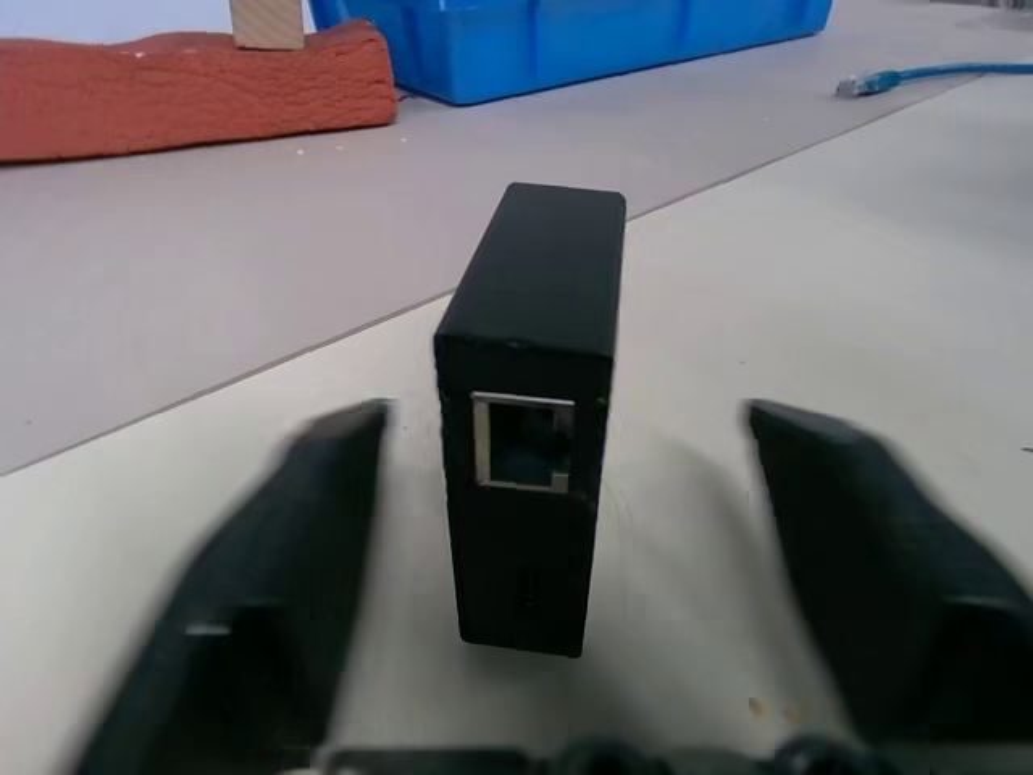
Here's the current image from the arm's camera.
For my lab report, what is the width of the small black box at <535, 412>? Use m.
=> 0.019 meters
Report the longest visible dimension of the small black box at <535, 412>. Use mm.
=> 72 millimeters
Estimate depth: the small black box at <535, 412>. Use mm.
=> 74 millimeters
